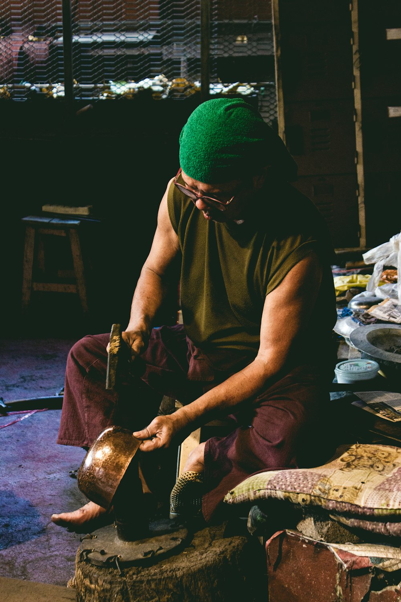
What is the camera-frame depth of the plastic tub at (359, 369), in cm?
291.6
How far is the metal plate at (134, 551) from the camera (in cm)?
201.0
